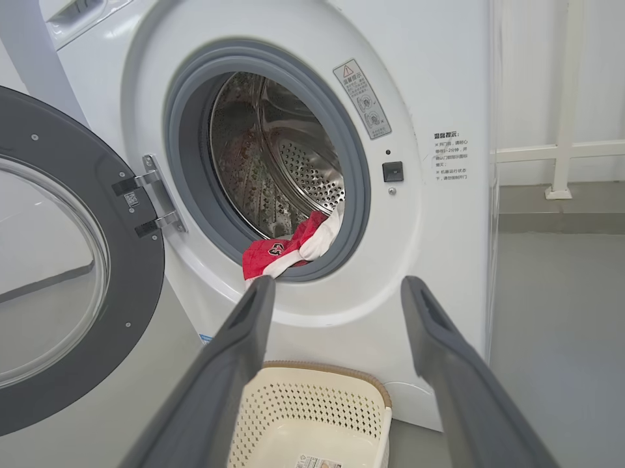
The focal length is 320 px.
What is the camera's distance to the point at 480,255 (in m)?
0.310

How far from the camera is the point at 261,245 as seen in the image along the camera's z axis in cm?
52.8

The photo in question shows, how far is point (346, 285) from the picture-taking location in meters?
0.439

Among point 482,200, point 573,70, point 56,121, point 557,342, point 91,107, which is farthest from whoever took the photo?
point 573,70

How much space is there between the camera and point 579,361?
547 millimetres

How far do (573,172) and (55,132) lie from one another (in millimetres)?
1249

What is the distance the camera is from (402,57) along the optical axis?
26.2 cm

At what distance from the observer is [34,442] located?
0.689m

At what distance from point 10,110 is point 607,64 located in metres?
1.206

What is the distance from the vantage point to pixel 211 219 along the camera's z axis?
521 millimetres

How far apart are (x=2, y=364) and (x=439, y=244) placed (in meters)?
0.537

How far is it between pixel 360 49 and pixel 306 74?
6.2 cm

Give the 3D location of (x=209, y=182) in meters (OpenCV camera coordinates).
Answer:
(-0.169, -0.084, 0.536)

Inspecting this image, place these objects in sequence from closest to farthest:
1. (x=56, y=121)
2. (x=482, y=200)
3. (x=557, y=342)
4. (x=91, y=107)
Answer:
(x=482, y=200)
(x=56, y=121)
(x=91, y=107)
(x=557, y=342)

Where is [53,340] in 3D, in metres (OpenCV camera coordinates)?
(-0.344, 0.142, 0.428)

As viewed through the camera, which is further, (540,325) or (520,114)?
(520,114)

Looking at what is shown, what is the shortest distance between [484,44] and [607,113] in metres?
0.886

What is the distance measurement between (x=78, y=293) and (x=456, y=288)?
1.606ft

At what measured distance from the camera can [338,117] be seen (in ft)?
1.079

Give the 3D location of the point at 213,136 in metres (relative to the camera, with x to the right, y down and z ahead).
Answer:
(-0.158, -0.155, 0.517)

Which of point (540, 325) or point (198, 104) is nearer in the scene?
point (198, 104)

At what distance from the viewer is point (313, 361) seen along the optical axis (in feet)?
1.741
